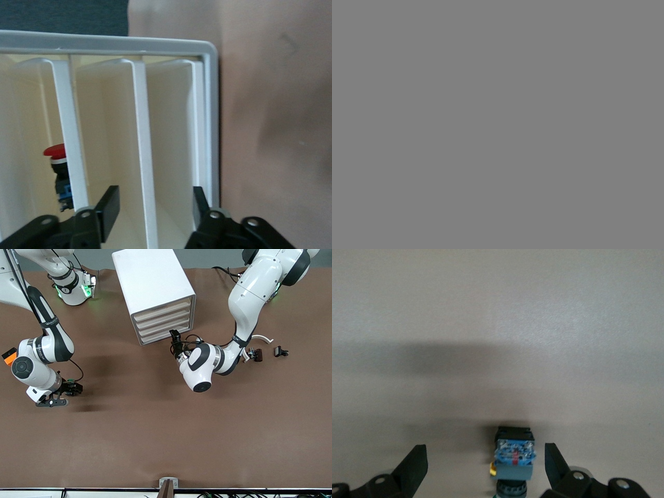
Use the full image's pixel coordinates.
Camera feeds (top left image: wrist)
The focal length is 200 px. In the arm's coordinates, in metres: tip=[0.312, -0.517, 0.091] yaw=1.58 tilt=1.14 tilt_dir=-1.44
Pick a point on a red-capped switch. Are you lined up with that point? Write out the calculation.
Red-capped switch: at (56, 166)
Going straight down, the gripper lands at: (245, 177)
Error right in the image ≈ -0.113 m
Error up in the image ≈ 0.005 m
Image right, in the arm's axes = (cos(yaw), sin(yaw)) = (cos(1.58), sin(1.58)) = (-0.009, 1.000)
Image up, in the arm's axes = (-sin(yaw), cos(yaw)) = (-1.000, -0.009)
Move = error right · image right + error up · image up = -0.113 · (-0.009, 1.000) + 0.005 · (-1.000, -0.009) = (-0.004, -0.113) m
Goal = tip + move = (0.312, -0.517) + (-0.004, -0.113) = (0.308, -0.630) m
Length of the move = √((-0.004)² + (-0.113)²) = 0.113 m
Lined up (within 0.02 m)? 0.113 ≥ 0.02, so no
